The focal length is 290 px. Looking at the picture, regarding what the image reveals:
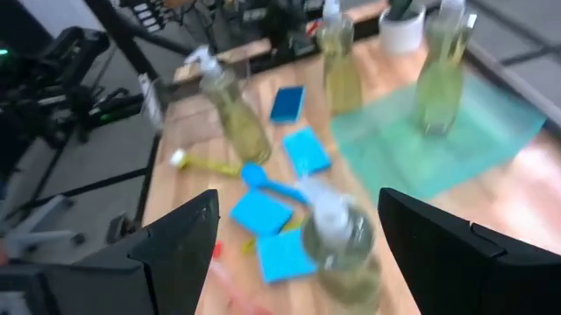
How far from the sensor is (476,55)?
22.78 inches

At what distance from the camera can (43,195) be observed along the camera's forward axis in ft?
6.754

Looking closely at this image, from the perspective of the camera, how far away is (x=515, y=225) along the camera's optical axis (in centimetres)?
37.5

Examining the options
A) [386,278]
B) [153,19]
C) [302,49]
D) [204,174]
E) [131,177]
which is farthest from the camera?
[131,177]

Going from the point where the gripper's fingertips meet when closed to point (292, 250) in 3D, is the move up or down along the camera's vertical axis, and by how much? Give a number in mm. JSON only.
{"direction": "down", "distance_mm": 125}

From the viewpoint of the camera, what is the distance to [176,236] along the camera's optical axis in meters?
0.069

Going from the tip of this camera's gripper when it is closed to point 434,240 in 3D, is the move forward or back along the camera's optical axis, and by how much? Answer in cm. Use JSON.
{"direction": "back", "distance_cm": 3.3}

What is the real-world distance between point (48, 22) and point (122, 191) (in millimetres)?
2965

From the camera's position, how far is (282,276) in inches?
16.13

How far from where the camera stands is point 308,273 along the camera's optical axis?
1.333 ft

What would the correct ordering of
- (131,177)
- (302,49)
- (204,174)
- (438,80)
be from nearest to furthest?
(438,80), (204,174), (302,49), (131,177)

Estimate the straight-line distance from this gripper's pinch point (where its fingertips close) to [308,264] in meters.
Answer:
0.333

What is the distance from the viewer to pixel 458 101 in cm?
43.9

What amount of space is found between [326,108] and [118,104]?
0.631 meters

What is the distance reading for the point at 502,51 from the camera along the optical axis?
1.738m

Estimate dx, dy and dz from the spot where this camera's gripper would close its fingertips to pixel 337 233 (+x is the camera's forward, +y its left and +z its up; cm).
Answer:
(10.7, -3.4, -4.1)

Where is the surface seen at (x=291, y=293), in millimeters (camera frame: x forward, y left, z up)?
(399, -17, -195)

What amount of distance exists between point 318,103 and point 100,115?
65.1cm

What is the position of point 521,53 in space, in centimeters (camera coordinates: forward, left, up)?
(168.4, -145.2, 60.6)

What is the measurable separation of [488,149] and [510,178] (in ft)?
0.189

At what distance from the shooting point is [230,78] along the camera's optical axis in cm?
44.6

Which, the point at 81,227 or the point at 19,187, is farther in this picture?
the point at 19,187

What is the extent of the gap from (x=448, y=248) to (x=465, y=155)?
1.535ft

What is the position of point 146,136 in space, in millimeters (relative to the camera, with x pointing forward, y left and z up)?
(2166, 1008, 139)

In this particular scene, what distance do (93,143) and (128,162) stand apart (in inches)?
22.29

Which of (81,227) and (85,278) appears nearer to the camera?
(85,278)

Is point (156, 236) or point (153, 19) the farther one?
point (153, 19)
